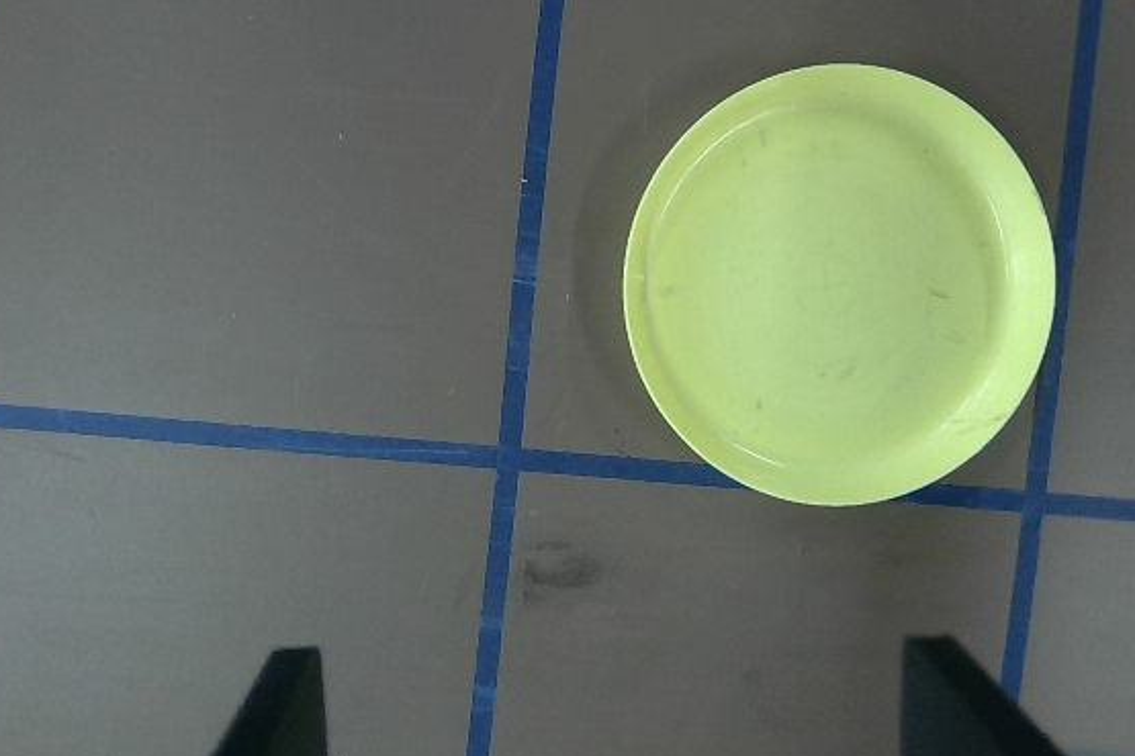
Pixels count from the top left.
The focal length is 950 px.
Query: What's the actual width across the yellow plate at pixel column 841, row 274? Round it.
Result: 0.18 metres
